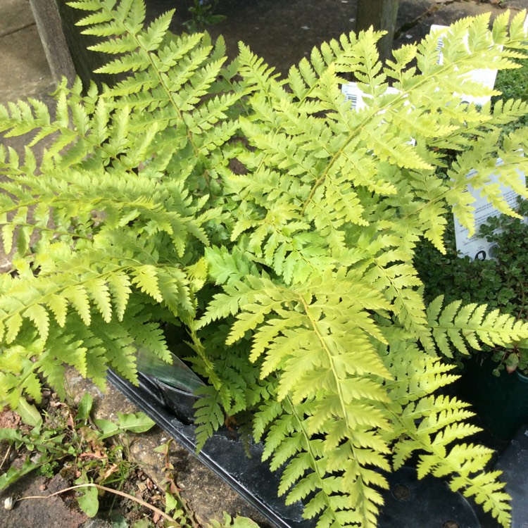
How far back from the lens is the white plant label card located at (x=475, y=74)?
Around 89.7 centimeters.
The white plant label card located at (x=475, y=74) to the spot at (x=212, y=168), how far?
roughly 33.7 centimeters
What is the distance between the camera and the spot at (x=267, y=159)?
Close to 72.2 centimeters.
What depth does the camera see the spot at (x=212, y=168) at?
76.4 centimeters from the camera.
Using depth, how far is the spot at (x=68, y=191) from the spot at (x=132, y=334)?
Just about 12.9 centimeters.
